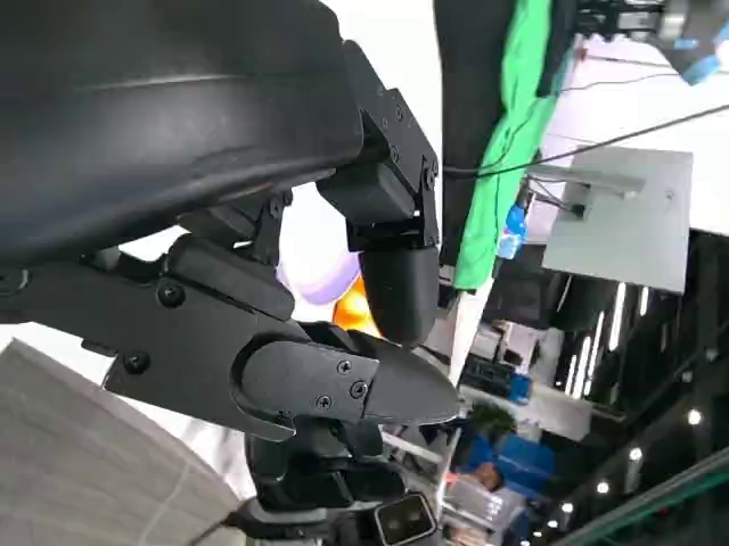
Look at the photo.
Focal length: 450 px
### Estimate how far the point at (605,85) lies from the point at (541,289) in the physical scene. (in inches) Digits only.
34

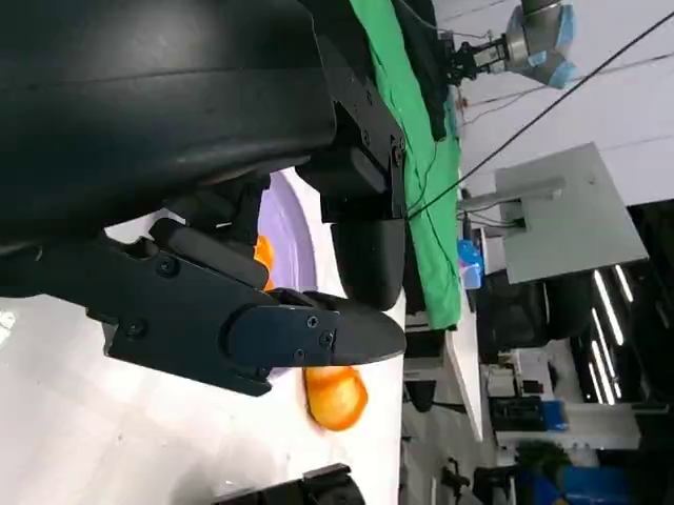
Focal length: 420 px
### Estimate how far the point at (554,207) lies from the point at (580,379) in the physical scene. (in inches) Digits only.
164

